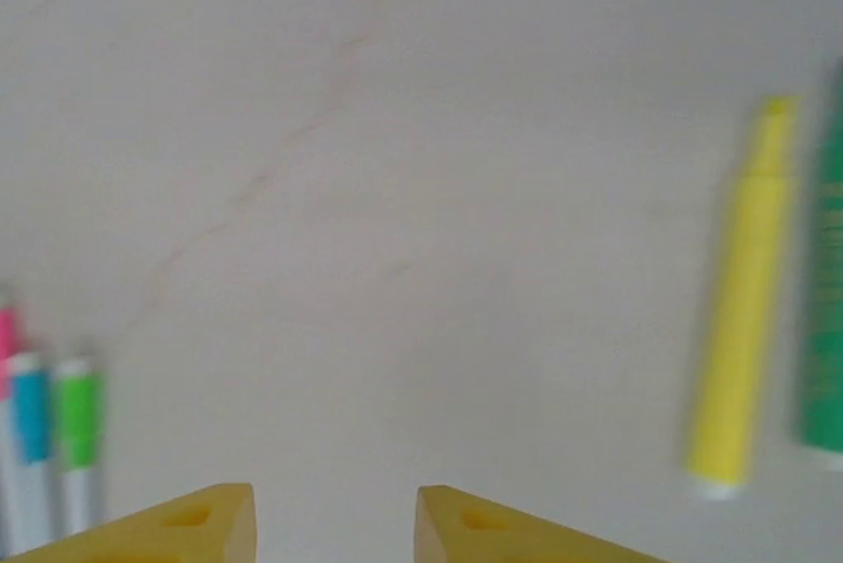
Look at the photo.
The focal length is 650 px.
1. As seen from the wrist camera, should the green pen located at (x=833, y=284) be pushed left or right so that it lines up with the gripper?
Left
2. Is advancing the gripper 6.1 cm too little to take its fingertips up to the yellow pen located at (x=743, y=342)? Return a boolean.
True
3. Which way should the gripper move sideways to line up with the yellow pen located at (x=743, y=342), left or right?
Right
